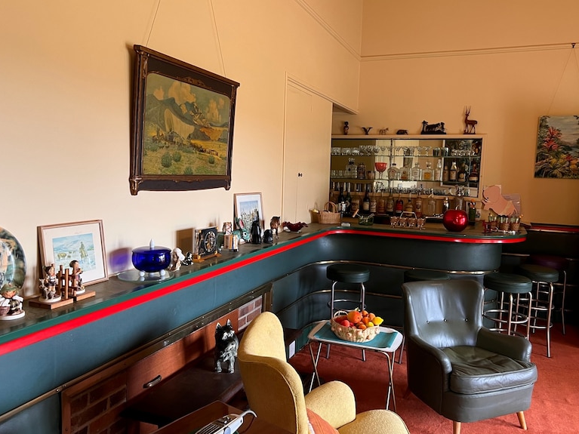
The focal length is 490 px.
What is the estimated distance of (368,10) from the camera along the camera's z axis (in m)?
6.74

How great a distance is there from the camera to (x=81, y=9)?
7.44 ft

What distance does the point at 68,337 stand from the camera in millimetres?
2051

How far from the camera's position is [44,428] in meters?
1.98

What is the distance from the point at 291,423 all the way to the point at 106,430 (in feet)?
3.41

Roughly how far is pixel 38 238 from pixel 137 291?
1.62ft

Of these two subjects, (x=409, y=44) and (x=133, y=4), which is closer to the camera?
(x=133, y=4)

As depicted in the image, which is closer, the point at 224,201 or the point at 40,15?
the point at 40,15

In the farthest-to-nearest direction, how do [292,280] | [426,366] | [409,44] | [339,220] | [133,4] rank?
[409,44] → [339,220] → [292,280] → [426,366] → [133,4]

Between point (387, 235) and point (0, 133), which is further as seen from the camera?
point (387, 235)

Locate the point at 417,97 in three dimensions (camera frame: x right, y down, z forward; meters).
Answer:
(1.74, -1.62, 6.58)

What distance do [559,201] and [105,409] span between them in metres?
5.72

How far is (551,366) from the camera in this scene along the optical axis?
448 centimetres

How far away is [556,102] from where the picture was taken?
5970mm

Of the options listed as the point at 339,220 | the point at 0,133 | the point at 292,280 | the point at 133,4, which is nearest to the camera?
the point at 0,133

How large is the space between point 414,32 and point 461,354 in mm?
4656

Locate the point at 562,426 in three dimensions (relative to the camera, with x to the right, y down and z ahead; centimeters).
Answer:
(191, 146, 338)

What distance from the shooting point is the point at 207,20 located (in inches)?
128

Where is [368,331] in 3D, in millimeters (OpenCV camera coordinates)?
(524, 765, 3229)

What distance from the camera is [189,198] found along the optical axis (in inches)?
127

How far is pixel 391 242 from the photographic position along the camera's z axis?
5138mm

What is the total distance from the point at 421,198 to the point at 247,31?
11.9 ft

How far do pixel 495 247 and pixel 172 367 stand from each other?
12.1ft
